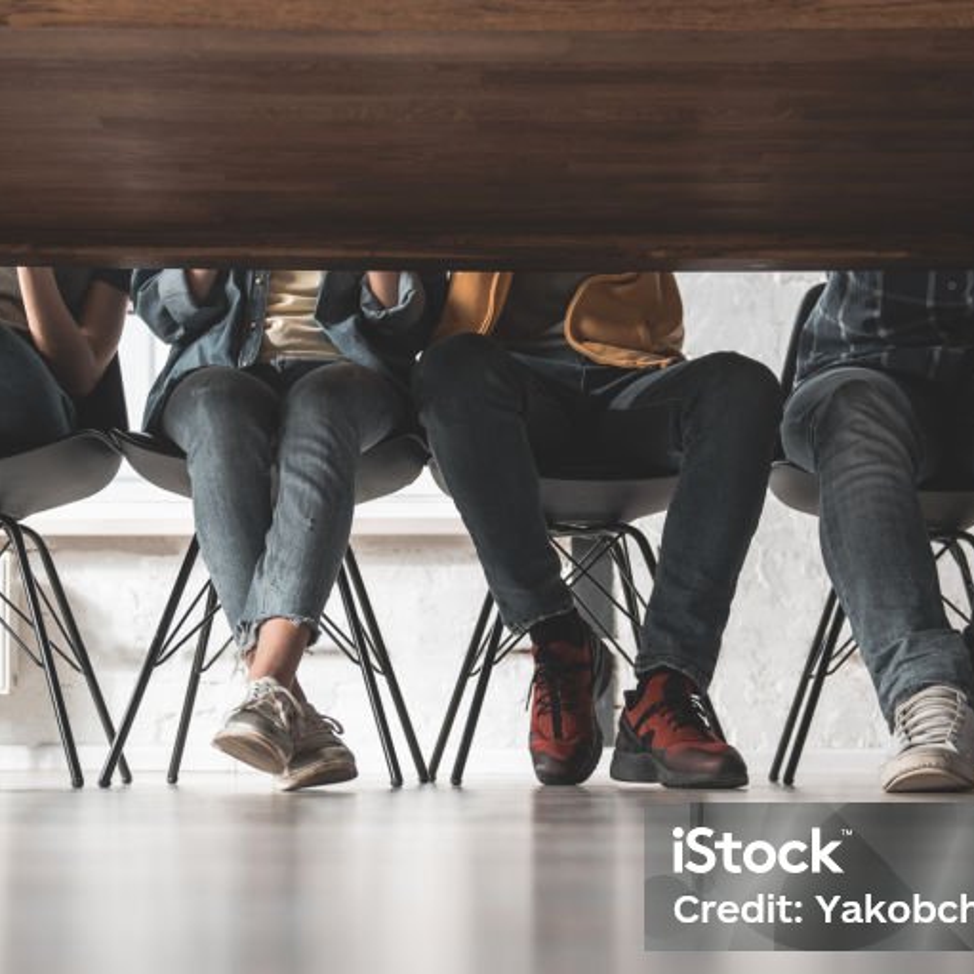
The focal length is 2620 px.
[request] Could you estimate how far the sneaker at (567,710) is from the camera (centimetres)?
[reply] Roughly 350.3 centimetres from the viewpoint.
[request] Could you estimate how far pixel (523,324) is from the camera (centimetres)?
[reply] Roughly 356.6 centimetres from the viewpoint.
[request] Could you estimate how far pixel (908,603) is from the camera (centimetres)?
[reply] Roughly 313.4 centimetres from the viewpoint.
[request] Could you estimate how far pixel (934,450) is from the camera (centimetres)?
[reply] Roughly 340.0 centimetres from the viewpoint.
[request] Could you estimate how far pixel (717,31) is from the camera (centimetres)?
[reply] Roughly 260.4 centimetres from the viewpoint.
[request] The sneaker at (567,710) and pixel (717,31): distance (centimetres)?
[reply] Close to 113.9 centimetres.
